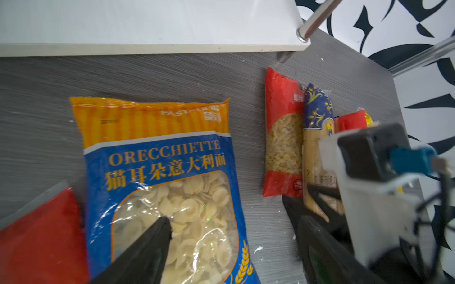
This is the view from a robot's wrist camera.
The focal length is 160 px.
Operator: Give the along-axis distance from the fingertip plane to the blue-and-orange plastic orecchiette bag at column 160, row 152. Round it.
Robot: 8 cm.
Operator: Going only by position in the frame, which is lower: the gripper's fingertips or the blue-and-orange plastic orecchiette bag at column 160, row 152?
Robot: The gripper's fingertips.
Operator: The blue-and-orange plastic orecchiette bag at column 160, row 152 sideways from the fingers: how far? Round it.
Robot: 8 cm left.
